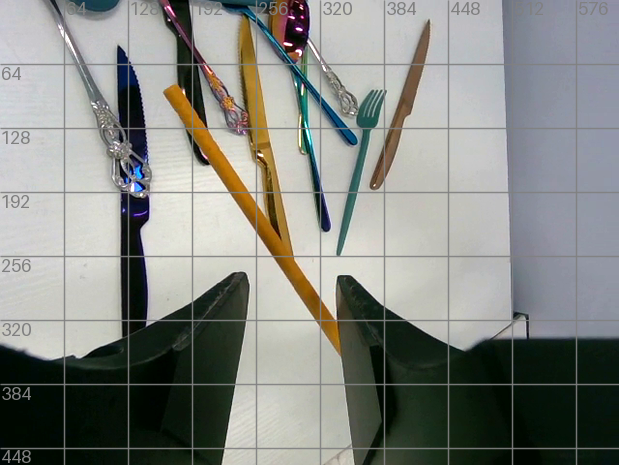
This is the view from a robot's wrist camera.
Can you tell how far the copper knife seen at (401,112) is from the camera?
41.8 centimeters
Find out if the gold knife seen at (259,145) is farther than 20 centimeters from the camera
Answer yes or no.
yes
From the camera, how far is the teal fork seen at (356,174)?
38.4 centimeters
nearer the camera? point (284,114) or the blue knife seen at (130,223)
the blue knife seen at (130,223)
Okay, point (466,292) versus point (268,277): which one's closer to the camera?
point (268,277)
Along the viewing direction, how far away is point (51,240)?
23.5 centimeters
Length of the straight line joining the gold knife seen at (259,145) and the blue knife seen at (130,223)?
11.9 centimeters
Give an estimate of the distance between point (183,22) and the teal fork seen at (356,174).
20.2 centimeters
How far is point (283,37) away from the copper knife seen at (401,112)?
16.9 centimeters
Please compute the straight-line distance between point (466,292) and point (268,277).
33.4 centimeters
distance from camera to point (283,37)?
30.7 centimeters
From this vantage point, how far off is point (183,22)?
26.7 centimeters
